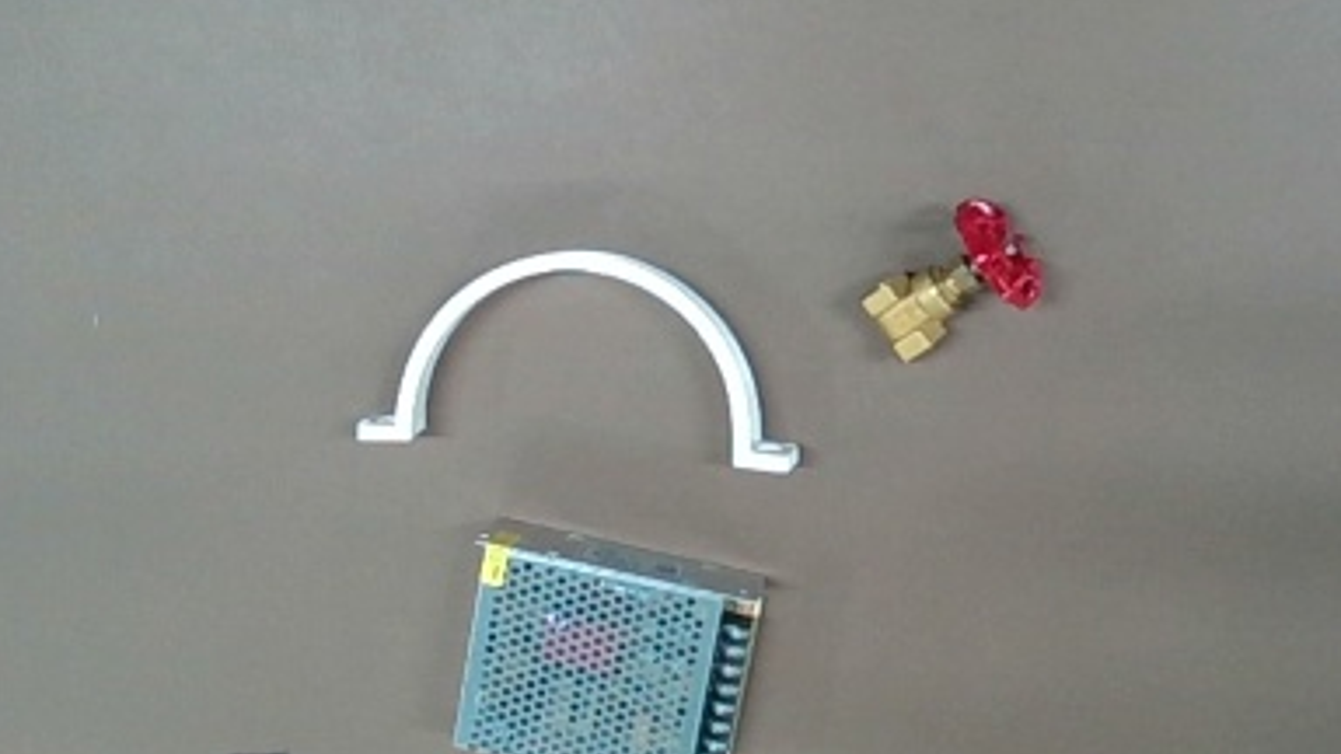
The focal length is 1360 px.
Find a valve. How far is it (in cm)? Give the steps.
Position in the image: (920, 301)
Endpoints: (884, 332), (1022, 236)
Size in pixels = sqrt((1022 - 884)^2 + (332 - 236)^2) = 168 px
Real size: about 7.2 cm
Depth = focal length * real size / size in pixels = 1360 * 7.2 / 168 = 58.3 cm
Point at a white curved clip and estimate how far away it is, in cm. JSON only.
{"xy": [756, 452], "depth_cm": 60.2}
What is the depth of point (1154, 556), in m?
0.619
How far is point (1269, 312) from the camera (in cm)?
60.0
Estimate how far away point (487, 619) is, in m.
0.610
